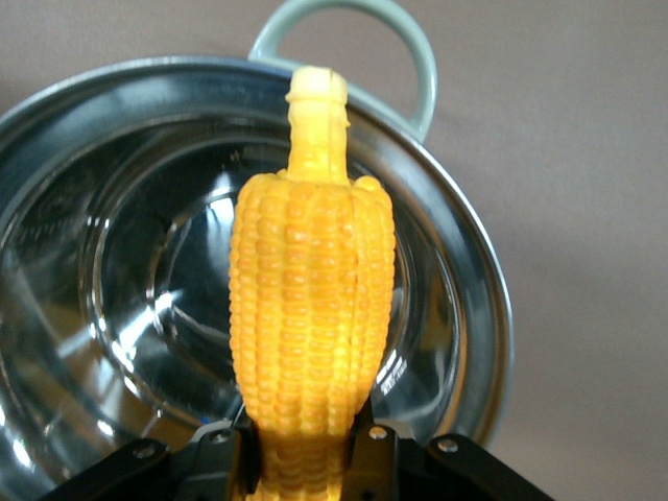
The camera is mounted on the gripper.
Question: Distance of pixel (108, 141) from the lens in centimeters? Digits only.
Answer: 16.1

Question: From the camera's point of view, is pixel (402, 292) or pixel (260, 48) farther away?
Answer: pixel (402, 292)

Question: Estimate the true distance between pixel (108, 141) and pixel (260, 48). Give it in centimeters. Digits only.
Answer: 7.2

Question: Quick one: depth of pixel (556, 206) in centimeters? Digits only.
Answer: 28.4

